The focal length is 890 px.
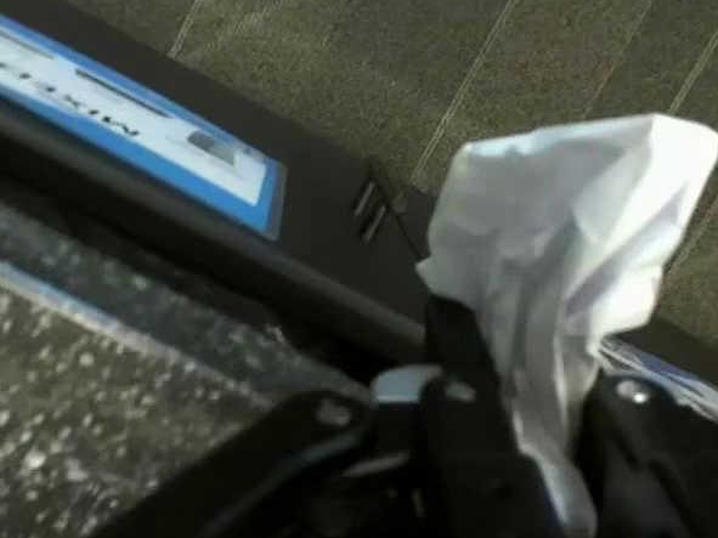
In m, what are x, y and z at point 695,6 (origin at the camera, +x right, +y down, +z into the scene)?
(0.380, -0.298, 1.007)

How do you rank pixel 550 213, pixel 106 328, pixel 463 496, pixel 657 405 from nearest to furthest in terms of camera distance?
pixel 463 496, pixel 657 405, pixel 550 213, pixel 106 328

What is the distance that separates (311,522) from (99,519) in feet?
0.279

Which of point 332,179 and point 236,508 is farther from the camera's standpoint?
point 332,179

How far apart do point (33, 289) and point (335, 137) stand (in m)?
0.860

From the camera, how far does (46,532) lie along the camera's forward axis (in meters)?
0.185

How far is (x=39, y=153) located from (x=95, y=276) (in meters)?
0.171

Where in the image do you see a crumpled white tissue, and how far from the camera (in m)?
(574, 227), 0.146 m

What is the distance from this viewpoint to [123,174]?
34.8 centimetres

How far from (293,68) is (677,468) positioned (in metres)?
0.933

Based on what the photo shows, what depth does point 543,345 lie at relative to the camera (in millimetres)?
148

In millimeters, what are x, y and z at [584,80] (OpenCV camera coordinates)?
(259, -217, 1022)

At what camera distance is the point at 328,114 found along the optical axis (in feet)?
3.317

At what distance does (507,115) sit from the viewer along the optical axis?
1.026m

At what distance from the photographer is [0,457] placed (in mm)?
180

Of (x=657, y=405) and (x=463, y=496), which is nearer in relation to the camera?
(x=463, y=496)

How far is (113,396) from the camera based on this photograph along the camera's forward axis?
17.8cm

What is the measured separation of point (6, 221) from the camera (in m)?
0.190
